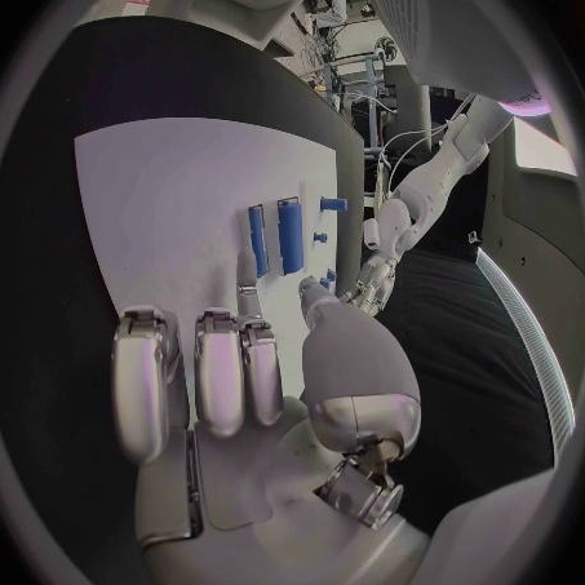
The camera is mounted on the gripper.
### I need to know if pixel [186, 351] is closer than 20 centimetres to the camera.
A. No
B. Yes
B.

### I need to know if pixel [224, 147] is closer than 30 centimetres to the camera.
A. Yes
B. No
A.

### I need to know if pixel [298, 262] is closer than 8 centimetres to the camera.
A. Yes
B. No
B.

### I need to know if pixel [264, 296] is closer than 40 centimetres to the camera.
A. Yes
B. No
A.

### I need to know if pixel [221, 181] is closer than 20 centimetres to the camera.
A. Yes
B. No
A.

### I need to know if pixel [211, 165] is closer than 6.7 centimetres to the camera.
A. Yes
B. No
B.

